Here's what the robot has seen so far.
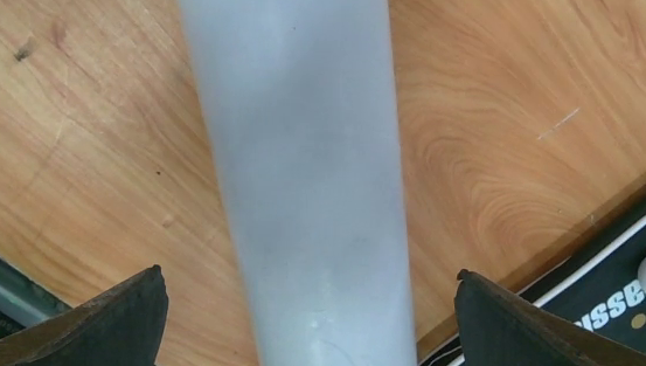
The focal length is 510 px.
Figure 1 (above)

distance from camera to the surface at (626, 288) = 24.5 cm.
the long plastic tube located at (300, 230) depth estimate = 15.6 cm.
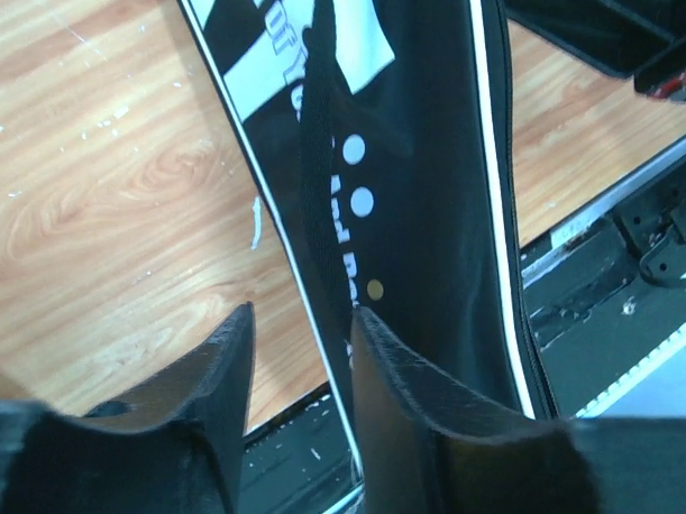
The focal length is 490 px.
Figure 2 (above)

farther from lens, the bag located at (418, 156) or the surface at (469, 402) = The bag located at (418, 156).
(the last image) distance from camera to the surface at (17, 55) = 27.3 cm.
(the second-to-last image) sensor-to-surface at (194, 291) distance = 22.4 cm.
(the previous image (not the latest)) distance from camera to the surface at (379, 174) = 16.1 cm.
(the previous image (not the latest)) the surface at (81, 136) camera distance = 19.7 cm.
